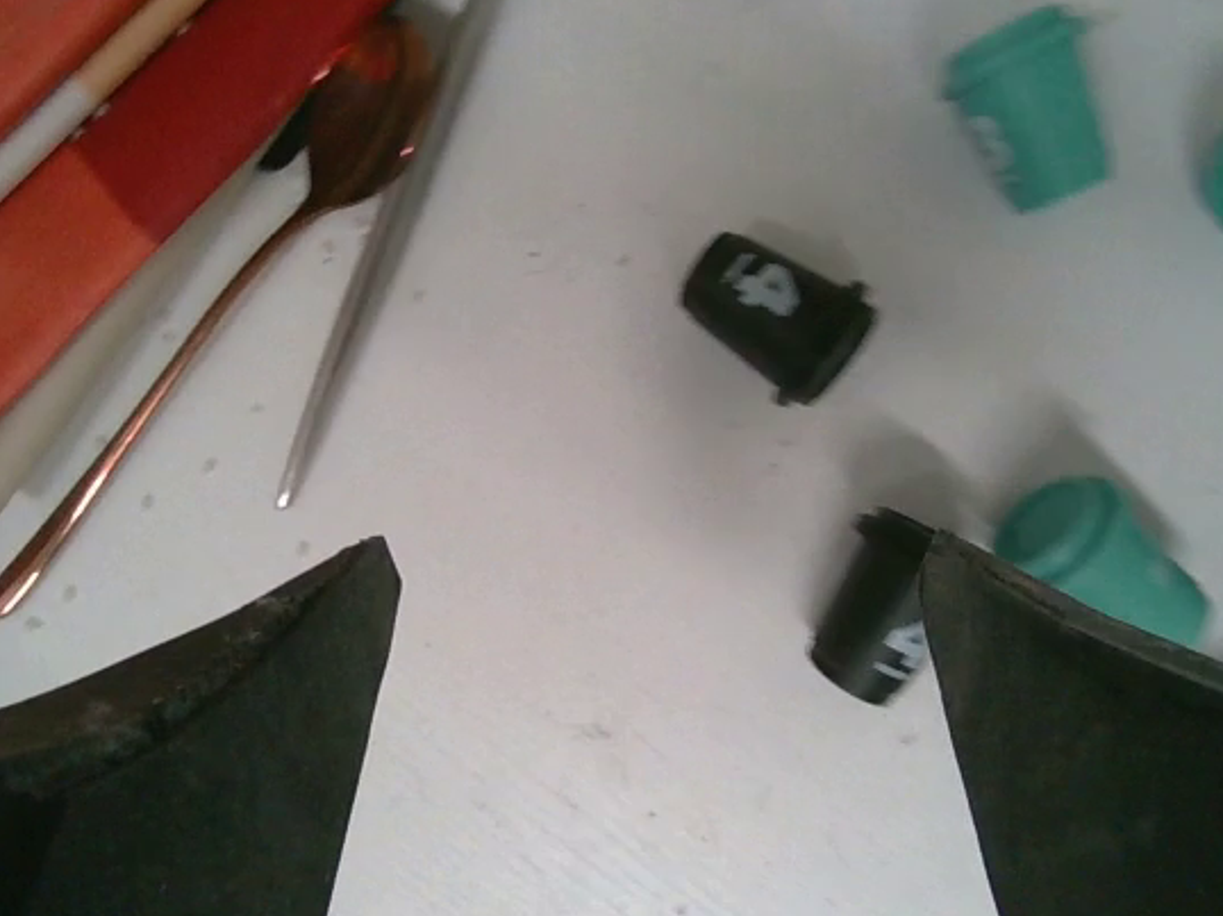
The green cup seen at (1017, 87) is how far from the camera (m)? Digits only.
0.211

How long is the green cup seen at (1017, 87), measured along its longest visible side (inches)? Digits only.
1.7

